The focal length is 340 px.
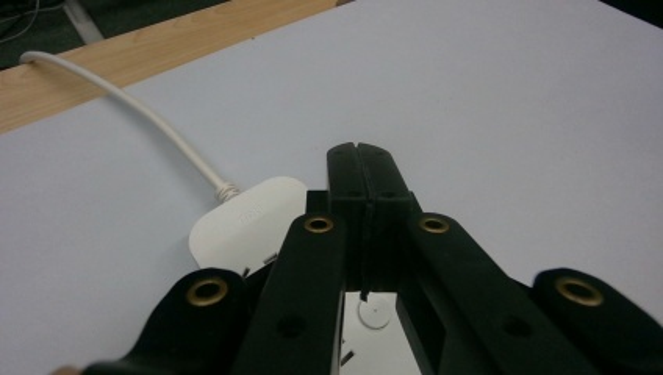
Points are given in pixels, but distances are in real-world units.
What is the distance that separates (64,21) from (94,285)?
1.76m

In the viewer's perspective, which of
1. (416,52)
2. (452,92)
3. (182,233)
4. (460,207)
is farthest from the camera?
(416,52)

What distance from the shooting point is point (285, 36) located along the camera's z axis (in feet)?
1.04

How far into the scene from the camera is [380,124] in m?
0.26

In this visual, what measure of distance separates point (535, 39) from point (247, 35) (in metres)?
0.30

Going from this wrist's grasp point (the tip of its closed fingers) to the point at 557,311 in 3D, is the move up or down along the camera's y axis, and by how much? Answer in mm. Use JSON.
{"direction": "down", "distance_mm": 19}

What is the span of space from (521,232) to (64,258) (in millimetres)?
271

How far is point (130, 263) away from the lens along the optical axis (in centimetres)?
18.5

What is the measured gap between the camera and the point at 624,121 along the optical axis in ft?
0.95

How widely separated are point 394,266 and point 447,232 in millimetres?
18

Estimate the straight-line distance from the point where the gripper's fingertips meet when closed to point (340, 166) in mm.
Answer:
16

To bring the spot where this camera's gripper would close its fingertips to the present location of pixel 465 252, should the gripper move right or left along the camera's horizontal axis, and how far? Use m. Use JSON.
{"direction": "right", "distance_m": 0.018}

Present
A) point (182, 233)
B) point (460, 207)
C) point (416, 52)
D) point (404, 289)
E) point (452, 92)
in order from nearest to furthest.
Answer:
point (404, 289) → point (182, 233) → point (460, 207) → point (452, 92) → point (416, 52)

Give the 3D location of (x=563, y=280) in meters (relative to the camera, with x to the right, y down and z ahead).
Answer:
(0.044, 0.018, 0.064)

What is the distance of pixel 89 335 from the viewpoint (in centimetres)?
16.4

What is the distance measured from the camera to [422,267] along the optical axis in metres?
0.07

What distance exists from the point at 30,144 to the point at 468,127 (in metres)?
0.31

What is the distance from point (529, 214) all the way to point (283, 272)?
0.709ft

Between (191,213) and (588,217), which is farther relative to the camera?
(588,217)

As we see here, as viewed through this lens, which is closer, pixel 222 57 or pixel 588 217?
pixel 588 217

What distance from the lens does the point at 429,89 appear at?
291 millimetres

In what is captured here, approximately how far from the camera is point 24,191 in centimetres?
20.5

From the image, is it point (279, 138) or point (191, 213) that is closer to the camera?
point (191, 213)

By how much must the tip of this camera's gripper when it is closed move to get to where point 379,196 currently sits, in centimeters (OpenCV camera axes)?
(0.2, 0.0, -2.6)

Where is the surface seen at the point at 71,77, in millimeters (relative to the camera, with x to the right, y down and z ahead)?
(-218, -93, 282)

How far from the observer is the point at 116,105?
248 mm

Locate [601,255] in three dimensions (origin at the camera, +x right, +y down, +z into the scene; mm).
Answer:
(171, 43, 213)
